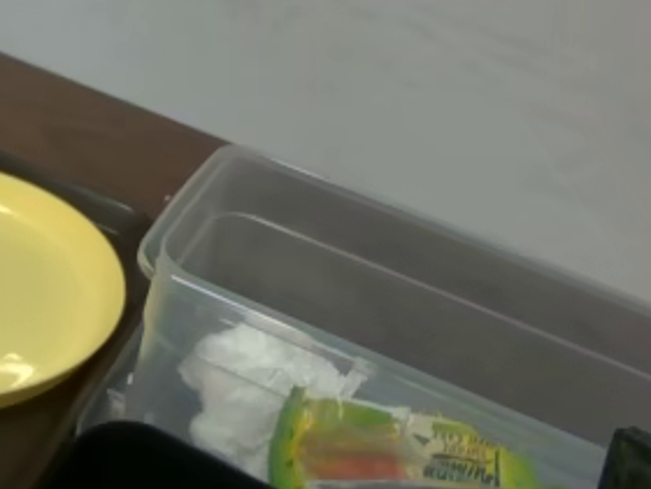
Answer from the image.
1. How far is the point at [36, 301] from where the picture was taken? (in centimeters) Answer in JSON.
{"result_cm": 35.6}
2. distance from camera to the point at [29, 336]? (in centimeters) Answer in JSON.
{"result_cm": 33.5}
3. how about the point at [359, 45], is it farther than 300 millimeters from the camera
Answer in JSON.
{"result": true}
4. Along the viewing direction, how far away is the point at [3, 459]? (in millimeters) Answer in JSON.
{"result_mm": 279}
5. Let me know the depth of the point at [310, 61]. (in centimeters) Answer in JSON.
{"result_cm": 58.5}
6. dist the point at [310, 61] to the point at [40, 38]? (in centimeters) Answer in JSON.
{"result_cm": 23.0}
